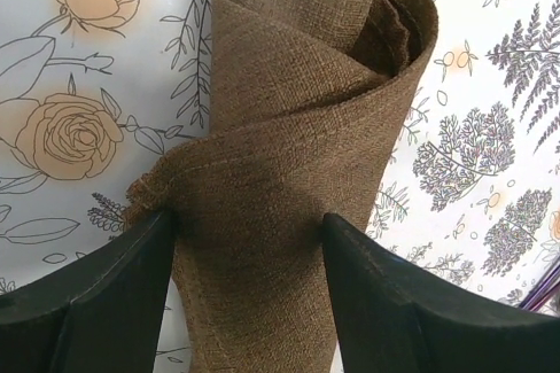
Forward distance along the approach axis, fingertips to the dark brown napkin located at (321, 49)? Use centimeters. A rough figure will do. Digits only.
2
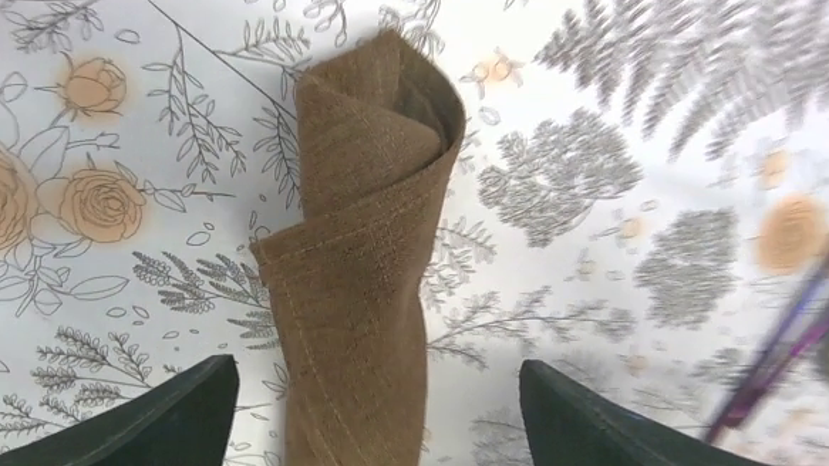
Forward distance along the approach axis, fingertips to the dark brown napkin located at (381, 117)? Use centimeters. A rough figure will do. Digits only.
6
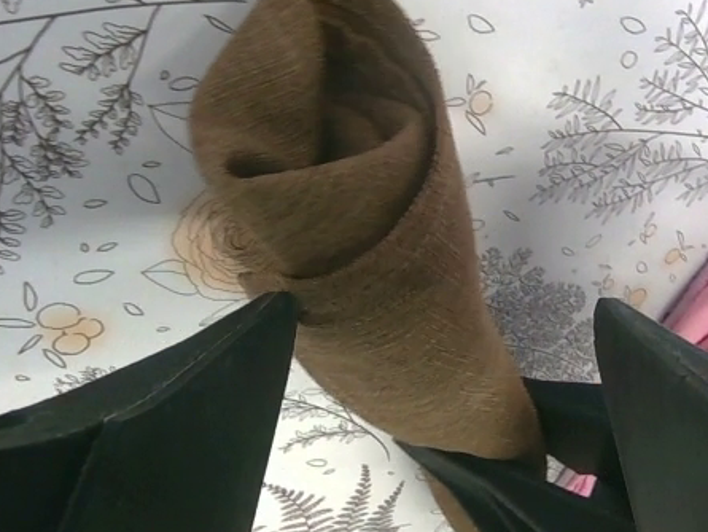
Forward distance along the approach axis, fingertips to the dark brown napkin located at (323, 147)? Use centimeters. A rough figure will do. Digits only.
3
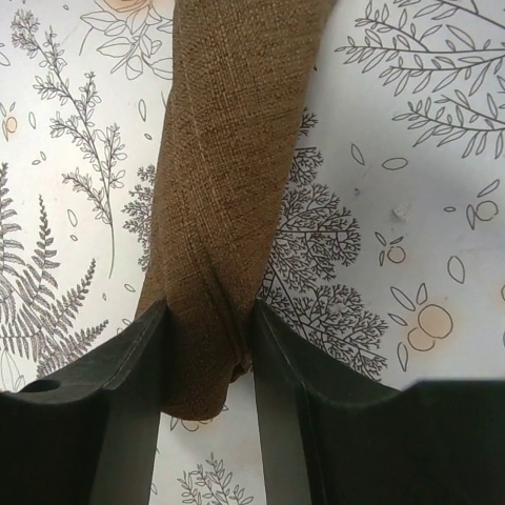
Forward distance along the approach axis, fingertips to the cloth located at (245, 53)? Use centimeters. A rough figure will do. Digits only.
4
